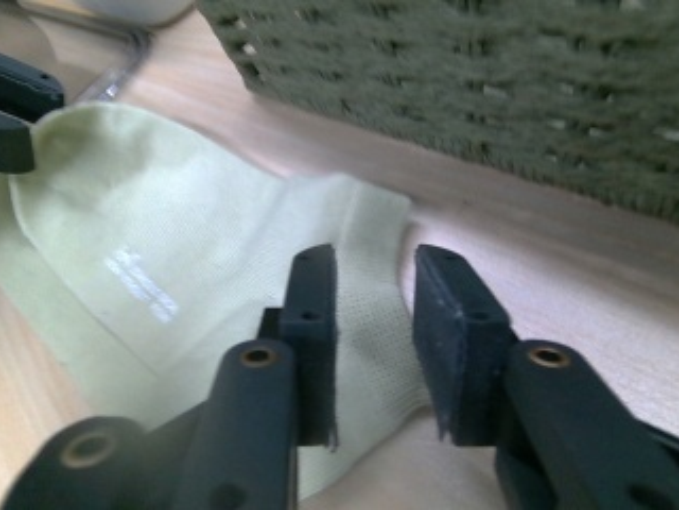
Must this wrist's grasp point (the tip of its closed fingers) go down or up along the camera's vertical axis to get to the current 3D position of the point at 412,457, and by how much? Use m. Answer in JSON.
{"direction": "down", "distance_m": 0.040}

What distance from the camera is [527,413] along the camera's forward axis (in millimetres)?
60

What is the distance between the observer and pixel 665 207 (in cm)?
11.4

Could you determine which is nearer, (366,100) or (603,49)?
(603,49)

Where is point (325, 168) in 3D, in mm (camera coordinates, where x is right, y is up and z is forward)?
(-5, 31, 168)

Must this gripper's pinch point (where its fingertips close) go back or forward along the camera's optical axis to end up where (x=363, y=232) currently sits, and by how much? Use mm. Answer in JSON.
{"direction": "forward", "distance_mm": 20}

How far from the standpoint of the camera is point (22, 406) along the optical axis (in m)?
0.160

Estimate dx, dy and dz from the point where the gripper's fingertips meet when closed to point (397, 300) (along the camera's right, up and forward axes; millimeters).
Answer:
(7, -3, 2)

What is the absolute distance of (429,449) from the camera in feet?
0.361

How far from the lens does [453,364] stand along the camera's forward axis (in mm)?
73

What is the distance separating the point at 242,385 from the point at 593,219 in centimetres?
10.6

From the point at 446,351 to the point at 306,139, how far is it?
0.407 ft

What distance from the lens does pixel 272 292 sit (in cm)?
13.9

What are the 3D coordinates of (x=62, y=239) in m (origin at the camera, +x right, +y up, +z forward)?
(-0.111, 0.006, 0.182)

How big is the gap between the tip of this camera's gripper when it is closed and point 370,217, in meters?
0.030

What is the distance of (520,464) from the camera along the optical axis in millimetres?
65

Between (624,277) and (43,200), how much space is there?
0.206m

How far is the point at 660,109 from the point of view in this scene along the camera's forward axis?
3.73 inches

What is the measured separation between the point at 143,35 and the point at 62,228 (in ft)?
0.483

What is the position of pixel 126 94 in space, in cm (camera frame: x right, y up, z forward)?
(-11.6, 8.7, 24.6)

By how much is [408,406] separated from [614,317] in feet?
0.177

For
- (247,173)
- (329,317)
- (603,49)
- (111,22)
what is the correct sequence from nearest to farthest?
(329,317), (603,49), (247,173), (111,22)

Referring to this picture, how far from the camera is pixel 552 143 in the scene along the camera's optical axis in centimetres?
11.9

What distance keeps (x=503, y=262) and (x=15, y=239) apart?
185 millimetres

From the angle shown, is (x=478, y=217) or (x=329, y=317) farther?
(x=478, y=217)

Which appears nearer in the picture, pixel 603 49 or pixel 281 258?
pixel 603 49

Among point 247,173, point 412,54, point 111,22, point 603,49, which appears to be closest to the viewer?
point 603,49
